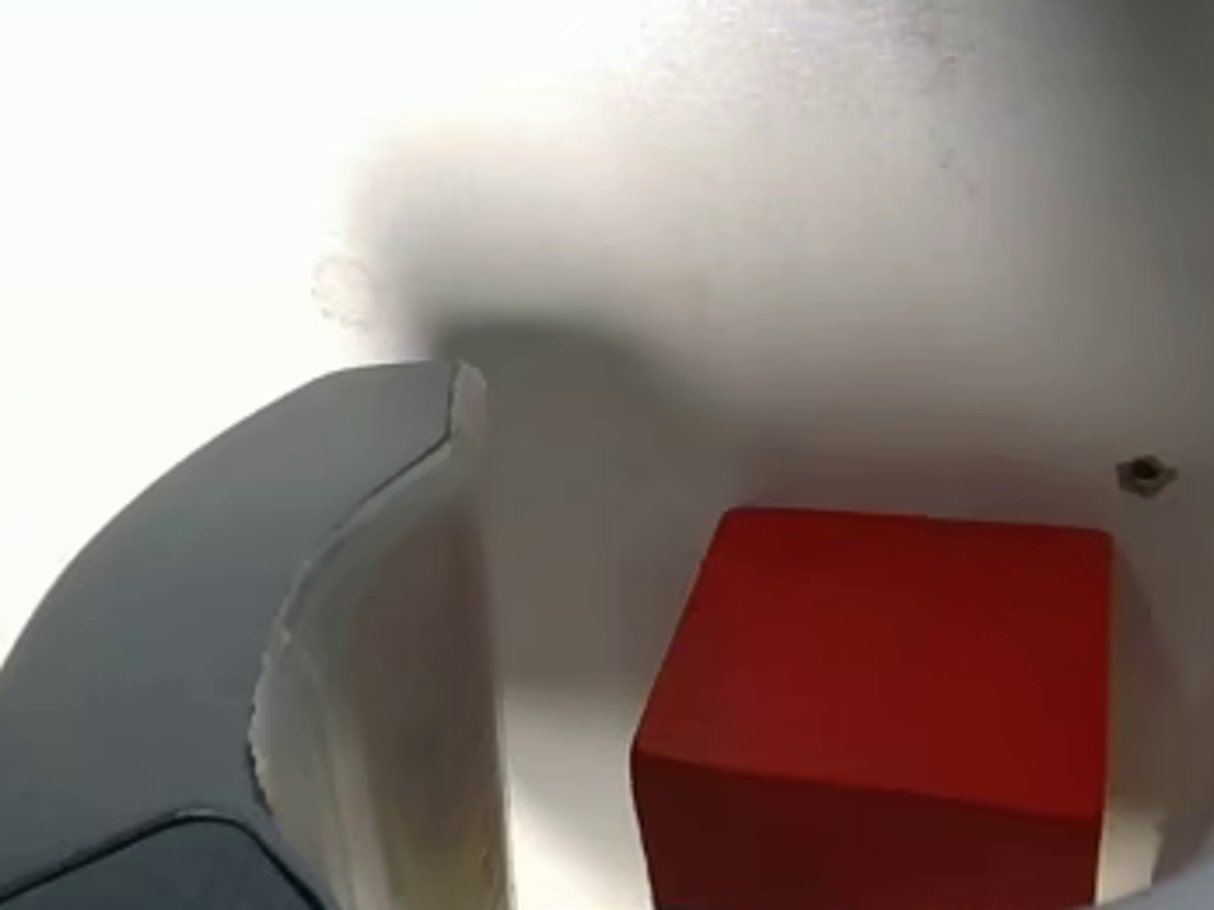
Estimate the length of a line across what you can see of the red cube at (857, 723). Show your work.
Actual span ≈ 4.0 cm
Edges: (647, 713), (1108, 736)
Apparent span = √((1108 − 647)² + (736 − 713)²) = 462 px
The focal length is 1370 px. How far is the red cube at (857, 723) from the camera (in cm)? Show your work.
Depth = focal length × actual span / apparent span = 1370 × 4.0 / 462 = 11.9 cm
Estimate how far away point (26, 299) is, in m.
0.178
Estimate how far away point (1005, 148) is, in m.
0.122
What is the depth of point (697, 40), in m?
0.127
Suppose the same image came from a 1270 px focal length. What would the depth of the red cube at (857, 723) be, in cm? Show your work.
Depth = focal length × actual span / apparent span = 1270 × 4.0 / 462 = 11.0 cm
